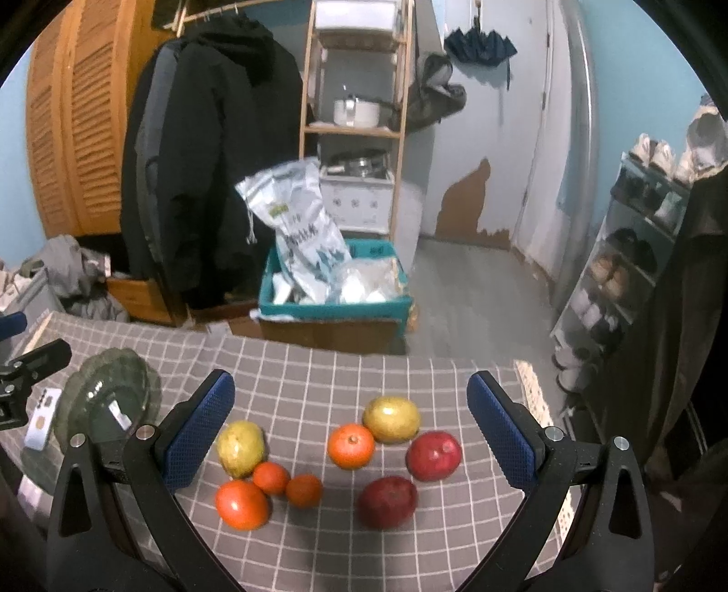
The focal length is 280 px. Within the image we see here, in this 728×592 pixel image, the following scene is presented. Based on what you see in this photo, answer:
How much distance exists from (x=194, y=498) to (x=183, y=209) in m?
0.590

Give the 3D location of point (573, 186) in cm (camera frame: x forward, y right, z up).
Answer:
(112.7, 124.7, 61.2)

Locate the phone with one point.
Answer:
(43,417)

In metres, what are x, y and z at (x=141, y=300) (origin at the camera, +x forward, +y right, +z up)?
(0.858, -0.809, -0.021)

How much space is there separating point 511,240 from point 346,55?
1.553m

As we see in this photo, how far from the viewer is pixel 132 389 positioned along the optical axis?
1.187 feet

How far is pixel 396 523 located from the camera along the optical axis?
0.781 feet

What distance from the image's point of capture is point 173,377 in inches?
15.35

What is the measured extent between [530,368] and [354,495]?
1.222ft

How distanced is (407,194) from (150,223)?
3.120 ft

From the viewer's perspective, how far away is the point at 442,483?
305 mm

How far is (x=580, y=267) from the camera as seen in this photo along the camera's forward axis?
3.497 feet

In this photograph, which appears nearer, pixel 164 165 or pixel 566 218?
pixel 164 165

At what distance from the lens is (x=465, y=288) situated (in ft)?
4.328

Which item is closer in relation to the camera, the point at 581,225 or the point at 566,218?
the point at 581,225

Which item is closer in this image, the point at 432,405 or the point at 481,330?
the point at 432,405

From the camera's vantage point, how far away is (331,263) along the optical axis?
2.251 ft

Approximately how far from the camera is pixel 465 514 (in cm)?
26.3
